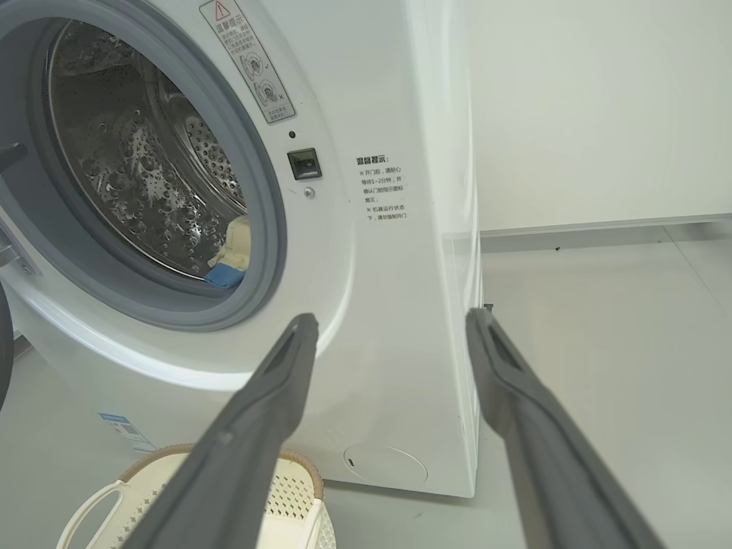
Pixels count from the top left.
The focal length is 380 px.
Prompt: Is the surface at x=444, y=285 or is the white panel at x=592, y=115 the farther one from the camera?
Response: the white panel at x=592, y=115

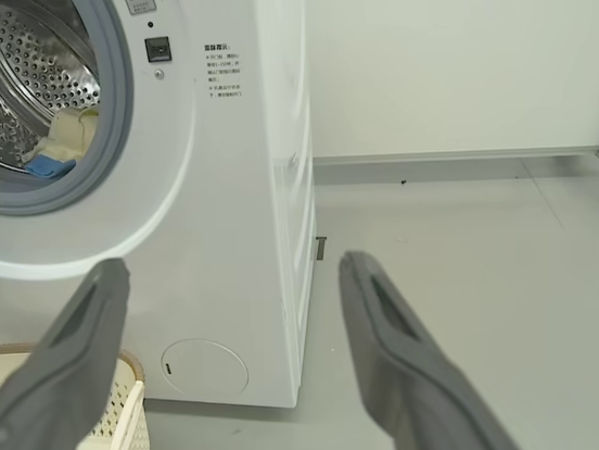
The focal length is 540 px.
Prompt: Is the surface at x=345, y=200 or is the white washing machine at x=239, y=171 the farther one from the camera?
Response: the surface at x=345, y=200

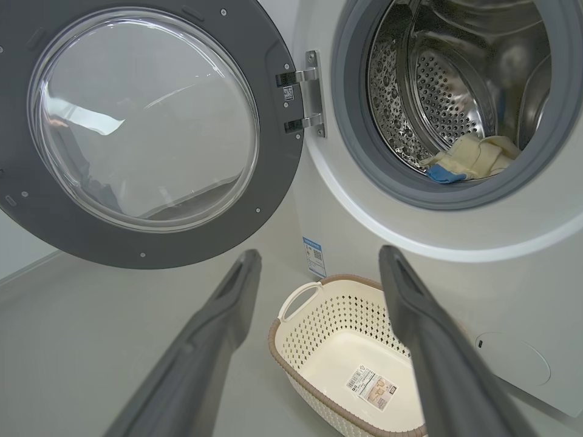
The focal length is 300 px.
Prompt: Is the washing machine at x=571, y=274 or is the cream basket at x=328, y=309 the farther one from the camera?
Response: the cream basket

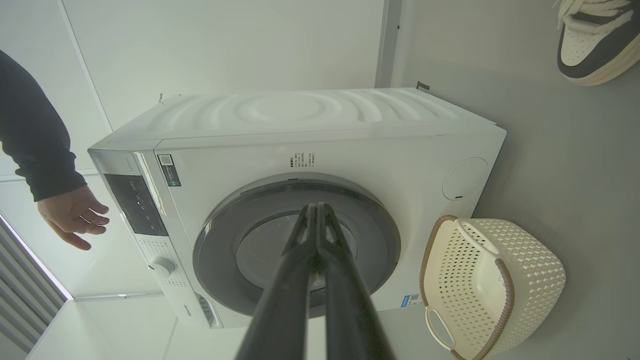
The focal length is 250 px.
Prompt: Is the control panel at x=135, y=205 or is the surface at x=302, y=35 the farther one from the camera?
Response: the surface at x=302, y=35

